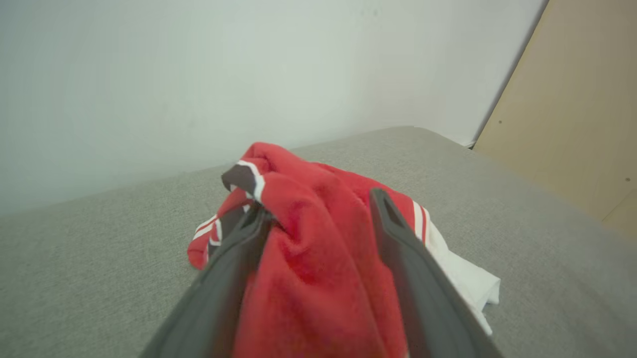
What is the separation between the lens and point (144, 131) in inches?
15.03

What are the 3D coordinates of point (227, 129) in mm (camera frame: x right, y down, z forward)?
(-181, -116, 462)

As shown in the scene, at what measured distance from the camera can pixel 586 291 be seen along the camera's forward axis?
238mm

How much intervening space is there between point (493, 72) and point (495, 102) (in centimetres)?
19.5

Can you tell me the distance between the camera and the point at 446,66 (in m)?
0.738

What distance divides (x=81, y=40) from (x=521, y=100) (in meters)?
1.367

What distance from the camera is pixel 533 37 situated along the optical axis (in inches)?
35.76

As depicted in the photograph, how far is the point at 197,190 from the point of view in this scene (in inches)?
10.30

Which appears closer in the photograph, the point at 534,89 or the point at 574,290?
the point at 574,290

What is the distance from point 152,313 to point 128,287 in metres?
0.030

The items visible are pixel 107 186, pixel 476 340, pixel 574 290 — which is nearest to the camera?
pixel 476 340

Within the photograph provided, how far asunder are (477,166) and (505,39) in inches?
31.14

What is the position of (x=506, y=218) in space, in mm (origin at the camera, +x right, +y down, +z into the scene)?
(237, 37, 304)

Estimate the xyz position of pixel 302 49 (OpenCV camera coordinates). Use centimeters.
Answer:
(-3.7, -27.2, 46.4)

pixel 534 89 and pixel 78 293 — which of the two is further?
pixel 534 89

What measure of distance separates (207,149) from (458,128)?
0.978 m

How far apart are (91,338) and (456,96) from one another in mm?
1054

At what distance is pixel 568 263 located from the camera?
0.264 m

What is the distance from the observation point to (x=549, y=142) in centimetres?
93.2

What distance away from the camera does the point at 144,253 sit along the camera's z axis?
0.187 metres

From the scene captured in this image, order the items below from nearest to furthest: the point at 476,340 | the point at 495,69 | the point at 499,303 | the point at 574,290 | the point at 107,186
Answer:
the point at 476,340 → the point at 499,303 → the point at 574,290 → the point at 107,186 → the point at 495,69

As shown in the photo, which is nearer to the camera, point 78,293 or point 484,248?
point 78,293

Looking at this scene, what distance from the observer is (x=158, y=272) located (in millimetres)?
175
